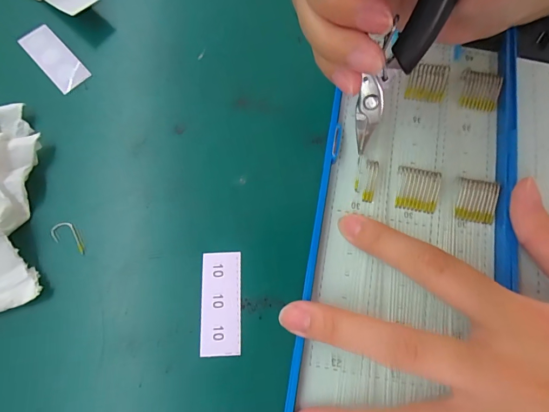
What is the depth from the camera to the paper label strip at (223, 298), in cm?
16.5
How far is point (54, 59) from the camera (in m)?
0.199
